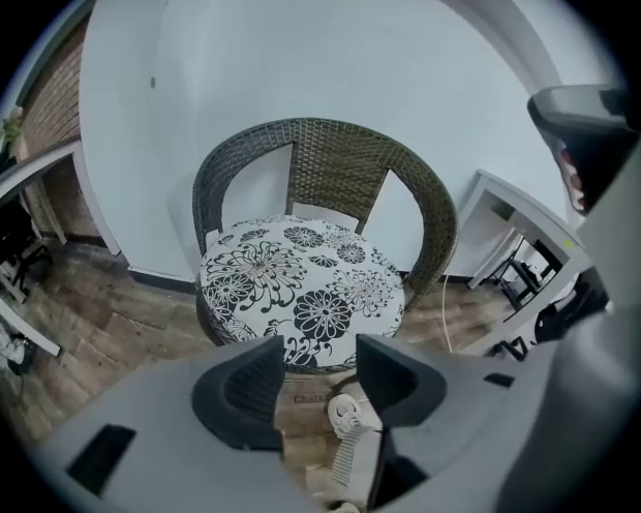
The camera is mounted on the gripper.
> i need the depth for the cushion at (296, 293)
I'd say 22.3 cm.
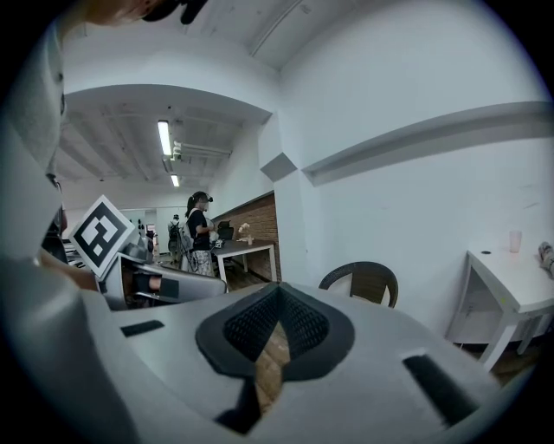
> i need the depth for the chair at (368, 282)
I'd say 75.6 cm.
